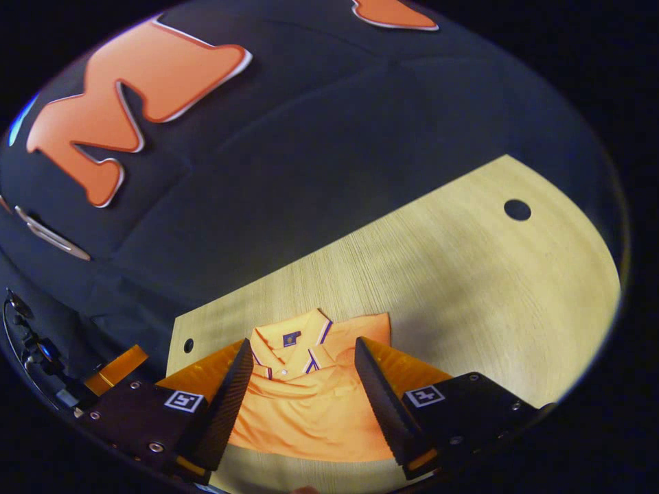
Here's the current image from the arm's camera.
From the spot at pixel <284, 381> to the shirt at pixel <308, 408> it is 7.1 centimetres.
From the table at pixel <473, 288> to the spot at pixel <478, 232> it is 11.5 centimetres.
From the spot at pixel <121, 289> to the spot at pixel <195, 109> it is 59.8 centimetres.
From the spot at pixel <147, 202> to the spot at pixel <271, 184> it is 21.0 centimetres.
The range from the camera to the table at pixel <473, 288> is 26.5 centimetres.
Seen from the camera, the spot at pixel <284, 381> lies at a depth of 29.2 centimetres.
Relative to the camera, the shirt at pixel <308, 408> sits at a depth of 24.1 centimetres.
